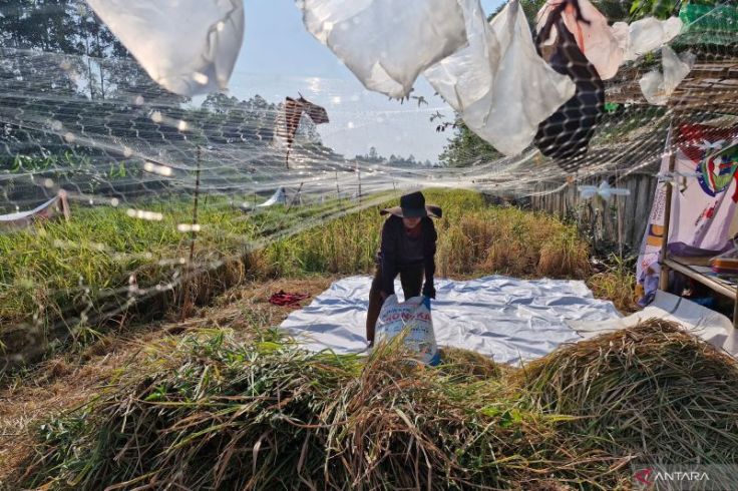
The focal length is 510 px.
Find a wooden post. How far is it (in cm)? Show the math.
Pixel: (191, 241)
Edges: (182, 320), (199, 145)
Size in the image = √((199 - 182)² + (320 - 145)²) = 176 px
True size ≈ 150.1 cm
Depth = focal length · true size / size in the image = 510 · 150.1 / 176 = 434.9 cm
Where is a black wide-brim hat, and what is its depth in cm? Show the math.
Pixel: (414, 207)
Edges: (379, 211), (440, 208)
Size in the image = √((440 - 379)² + (211 - 208)²) = 61 px
True size ≈ 40.7 cm
Depth = focal length · true size / size in the image = 510 · 40.7 / 61 = 340.3 cm
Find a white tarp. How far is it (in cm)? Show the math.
Pixel: (461, 315)
Edges: (284, 324), (618, 315)
Size in the image = √((618 - 284)² + (324 - 315)²) = 334 px
True size ≈ 302.6 cm
Depth = focal length · true size / size in the image = 510 · 302.6 / 334 = 462.1 cm
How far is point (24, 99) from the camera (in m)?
2.496
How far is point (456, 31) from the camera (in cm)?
150.2
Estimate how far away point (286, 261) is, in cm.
609.5
